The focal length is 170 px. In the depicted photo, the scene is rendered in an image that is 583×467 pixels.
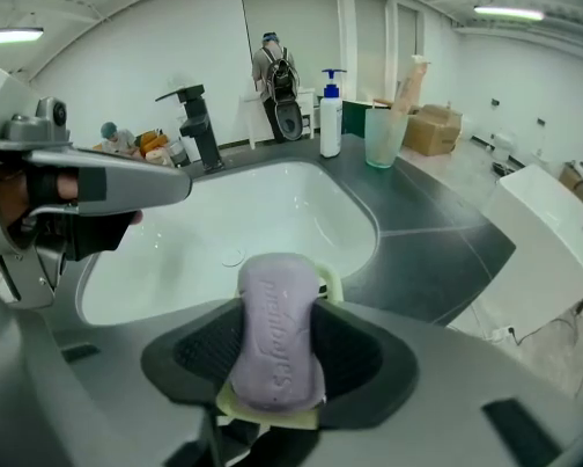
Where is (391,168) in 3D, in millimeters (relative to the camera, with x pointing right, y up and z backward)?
(194, 119, -296)

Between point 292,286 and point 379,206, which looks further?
point 379,206

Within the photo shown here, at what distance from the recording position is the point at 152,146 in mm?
1793

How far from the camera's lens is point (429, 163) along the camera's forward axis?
178.3 centimetres

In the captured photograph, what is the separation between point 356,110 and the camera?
1.993 m

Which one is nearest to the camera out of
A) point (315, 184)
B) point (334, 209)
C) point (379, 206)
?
point (379, 206)

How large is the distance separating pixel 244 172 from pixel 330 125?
20.1cm

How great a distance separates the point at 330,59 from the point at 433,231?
3.322 m

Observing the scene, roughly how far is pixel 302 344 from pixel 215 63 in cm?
298.8

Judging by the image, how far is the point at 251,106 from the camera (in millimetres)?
1854

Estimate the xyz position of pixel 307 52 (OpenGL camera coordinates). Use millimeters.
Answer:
(300, 2727, -1843)

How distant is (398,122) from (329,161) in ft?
0.488

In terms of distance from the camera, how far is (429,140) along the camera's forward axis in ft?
5.899

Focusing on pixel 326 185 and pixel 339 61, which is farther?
pixel 339 61

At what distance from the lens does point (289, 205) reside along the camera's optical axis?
34.3 centimetres

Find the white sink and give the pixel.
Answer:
(289,211)

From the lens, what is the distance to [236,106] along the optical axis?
2110mm

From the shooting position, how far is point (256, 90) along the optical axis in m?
2.033

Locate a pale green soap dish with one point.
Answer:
(268, 420)
